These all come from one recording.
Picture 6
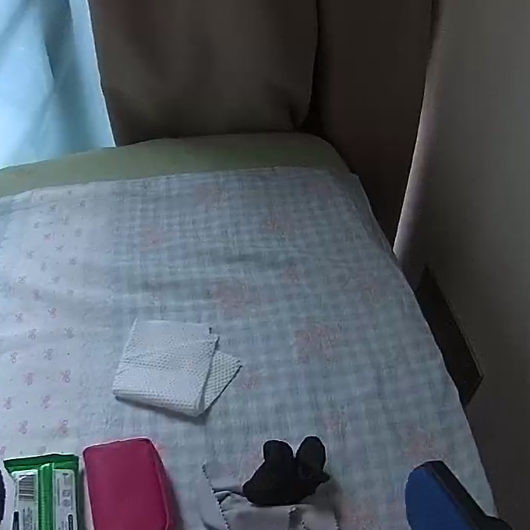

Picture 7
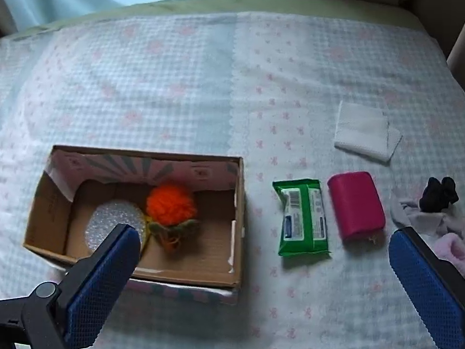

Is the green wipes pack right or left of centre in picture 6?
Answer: left
